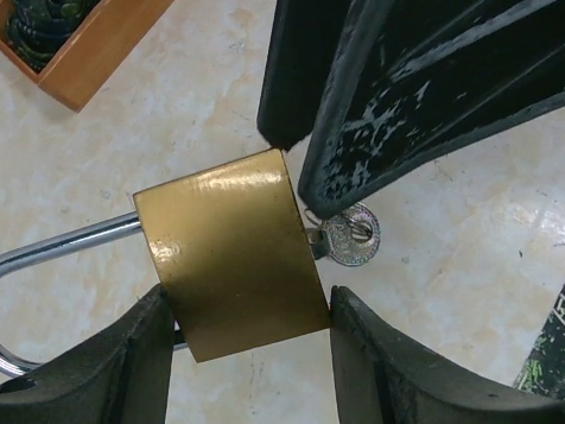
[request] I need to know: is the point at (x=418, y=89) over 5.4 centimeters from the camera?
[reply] yep
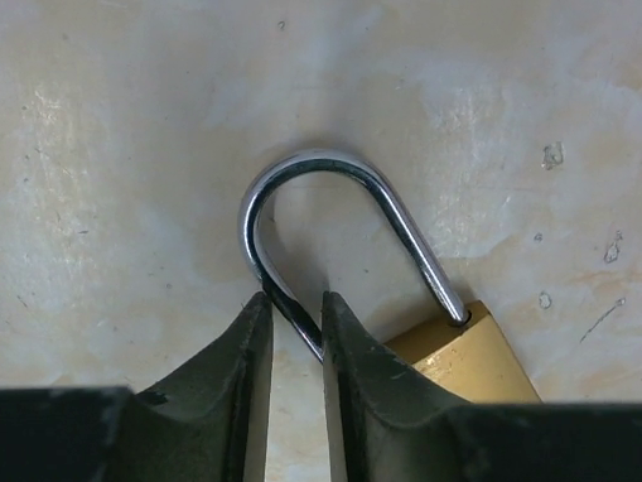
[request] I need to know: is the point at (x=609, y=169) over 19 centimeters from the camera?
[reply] nope
